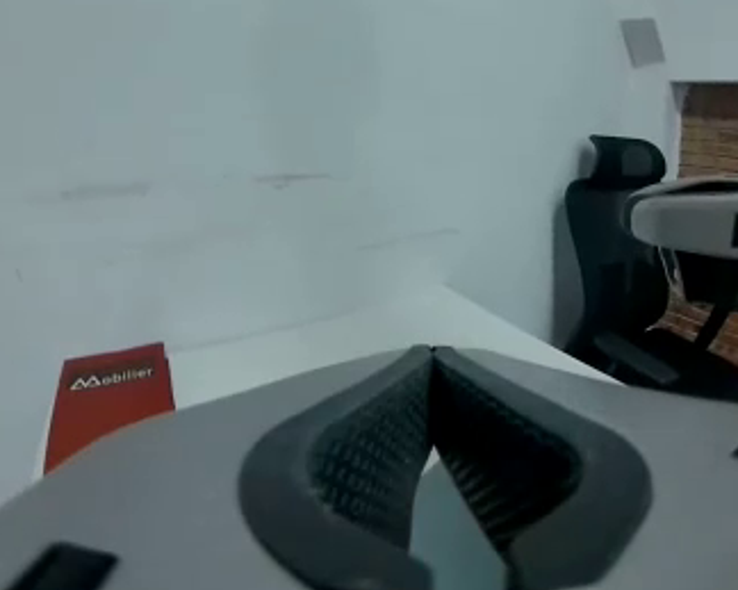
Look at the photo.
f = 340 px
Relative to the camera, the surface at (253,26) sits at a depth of 425 mm.
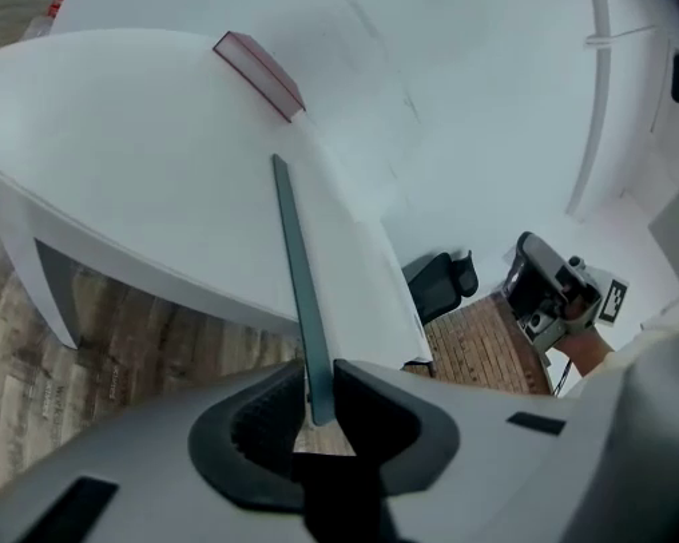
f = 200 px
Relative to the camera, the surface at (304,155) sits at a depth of 271 mm.
